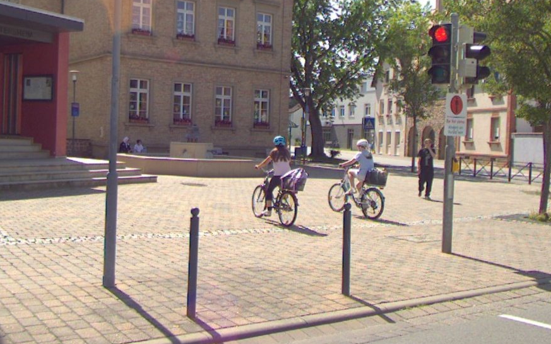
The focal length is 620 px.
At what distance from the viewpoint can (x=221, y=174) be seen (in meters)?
20.0

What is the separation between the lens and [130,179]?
16143 millimetres

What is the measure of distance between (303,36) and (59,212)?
33438mm

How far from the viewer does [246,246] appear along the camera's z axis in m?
8.39

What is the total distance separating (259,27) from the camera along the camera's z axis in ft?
113

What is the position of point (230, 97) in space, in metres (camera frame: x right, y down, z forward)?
(-2.50, -3.88, 33.37)

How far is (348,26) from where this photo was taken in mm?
40096

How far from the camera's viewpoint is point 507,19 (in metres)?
13.0

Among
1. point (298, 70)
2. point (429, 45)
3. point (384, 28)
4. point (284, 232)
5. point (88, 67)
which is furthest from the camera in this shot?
point (298, 70)

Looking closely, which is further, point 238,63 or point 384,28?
point 384,28

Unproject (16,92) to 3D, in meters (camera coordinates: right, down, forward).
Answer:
(-7.77, -2.29, 17.74)

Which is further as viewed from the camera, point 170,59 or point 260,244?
point 170,59

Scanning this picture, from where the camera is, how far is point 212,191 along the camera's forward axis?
1485 cm

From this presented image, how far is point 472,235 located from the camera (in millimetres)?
10572

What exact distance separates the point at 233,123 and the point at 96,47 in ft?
27.1

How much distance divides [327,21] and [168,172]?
25.1 m

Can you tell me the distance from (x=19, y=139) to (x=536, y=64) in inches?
521

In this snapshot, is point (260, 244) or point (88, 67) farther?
point (88, 67)

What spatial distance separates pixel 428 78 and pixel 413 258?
2444 mm

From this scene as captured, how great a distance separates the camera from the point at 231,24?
109 ft

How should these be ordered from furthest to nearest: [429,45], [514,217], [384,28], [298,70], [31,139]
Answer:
[298,70] → [384,28] → [31,139] → [514,217] → [429,45]

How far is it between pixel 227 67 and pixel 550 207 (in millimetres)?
19939

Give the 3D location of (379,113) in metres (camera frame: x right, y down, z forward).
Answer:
(11.21, -6.21, 70.30)
